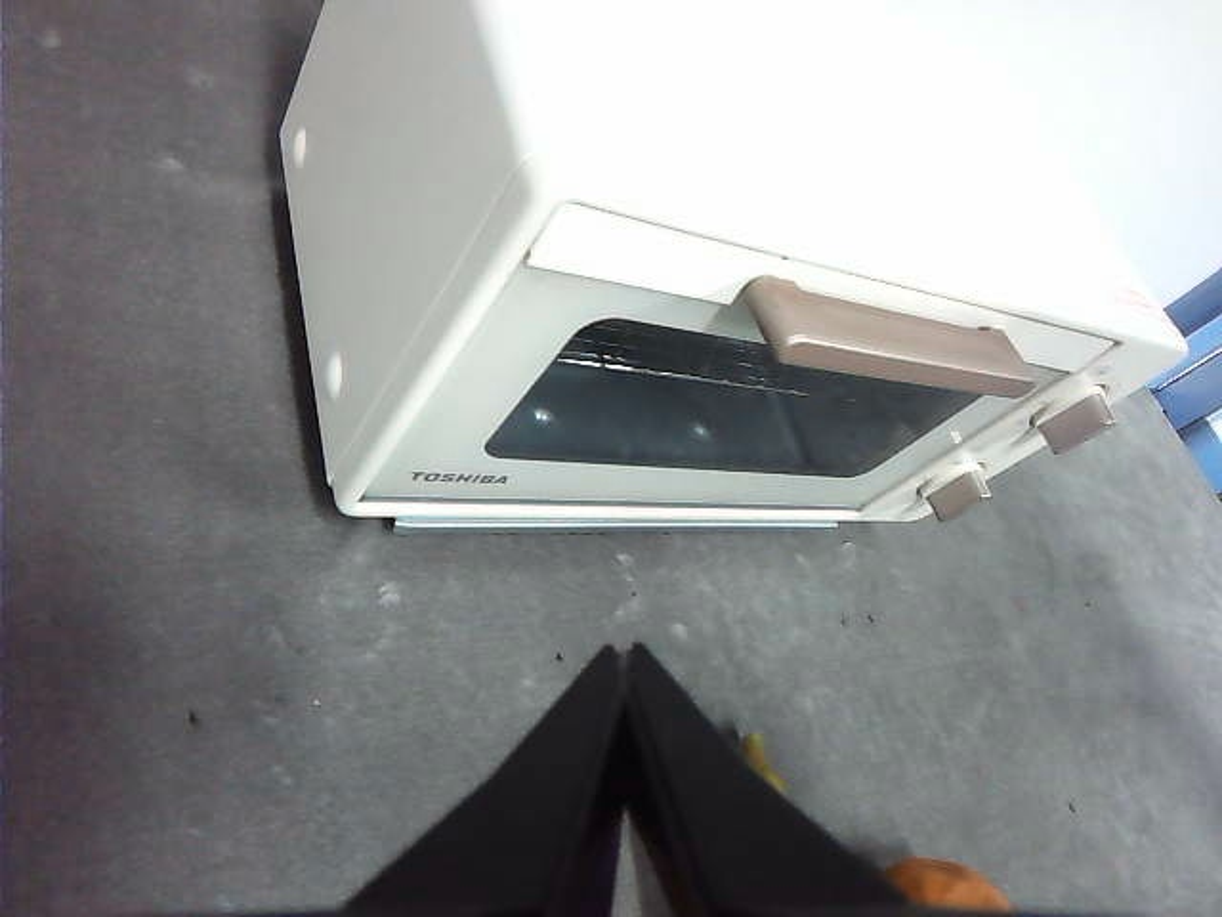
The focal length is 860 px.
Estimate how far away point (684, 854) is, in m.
0.071
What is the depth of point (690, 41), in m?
0.285
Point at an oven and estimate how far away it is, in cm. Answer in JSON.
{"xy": [724, 247], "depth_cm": 24.8}
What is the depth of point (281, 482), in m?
0.357
